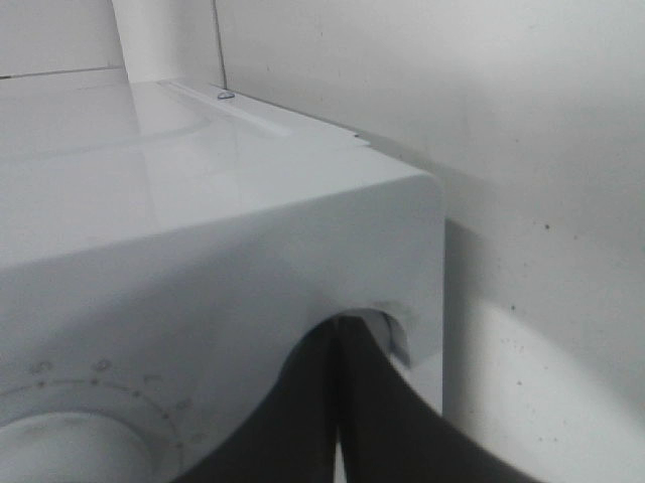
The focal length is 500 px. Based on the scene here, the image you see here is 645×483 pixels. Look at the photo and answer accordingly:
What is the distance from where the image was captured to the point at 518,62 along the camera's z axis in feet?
0.361

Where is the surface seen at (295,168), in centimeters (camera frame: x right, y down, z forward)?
(-0.7, -1.4, 12.4)

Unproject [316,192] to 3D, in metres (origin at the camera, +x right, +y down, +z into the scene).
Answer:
(-0.001, -0.007, 0.106)

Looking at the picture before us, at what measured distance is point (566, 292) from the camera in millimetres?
108

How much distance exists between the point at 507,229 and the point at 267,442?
78 millimetres

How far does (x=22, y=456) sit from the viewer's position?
0.081 meters

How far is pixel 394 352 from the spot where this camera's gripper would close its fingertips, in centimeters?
1.7

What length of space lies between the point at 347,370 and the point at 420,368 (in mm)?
40

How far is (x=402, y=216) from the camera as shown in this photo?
11.3 cm

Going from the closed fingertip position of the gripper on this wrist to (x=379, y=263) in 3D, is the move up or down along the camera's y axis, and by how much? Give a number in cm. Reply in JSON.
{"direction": "up", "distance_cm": 2.2}

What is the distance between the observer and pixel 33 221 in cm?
9.5

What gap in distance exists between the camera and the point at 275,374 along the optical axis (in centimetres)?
8.9

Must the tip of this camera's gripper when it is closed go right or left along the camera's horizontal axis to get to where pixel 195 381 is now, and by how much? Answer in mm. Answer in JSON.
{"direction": "left", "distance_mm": 25}

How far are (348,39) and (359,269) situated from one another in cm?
10.1

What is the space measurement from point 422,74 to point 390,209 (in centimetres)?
5.1

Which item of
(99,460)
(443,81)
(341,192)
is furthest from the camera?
(443,81)

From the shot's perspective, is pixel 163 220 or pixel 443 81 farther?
pixel 443 81

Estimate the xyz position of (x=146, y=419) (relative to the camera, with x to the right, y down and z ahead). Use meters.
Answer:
(-0.033, 0.037, 0.096)

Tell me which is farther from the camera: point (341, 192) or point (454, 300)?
point (454, 300)

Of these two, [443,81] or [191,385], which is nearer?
[191,385]

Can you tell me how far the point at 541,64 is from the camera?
104mm

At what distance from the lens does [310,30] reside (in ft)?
0.674

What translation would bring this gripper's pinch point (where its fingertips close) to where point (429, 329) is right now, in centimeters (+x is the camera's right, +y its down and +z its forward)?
(2.6, -0.5, 0.3)

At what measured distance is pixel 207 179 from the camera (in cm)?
11.7

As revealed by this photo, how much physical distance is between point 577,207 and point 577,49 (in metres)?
0.030

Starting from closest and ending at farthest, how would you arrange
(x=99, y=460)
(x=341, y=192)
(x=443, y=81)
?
(x=99, y=460) < (x=341, y=192) < (x=443, y=81)
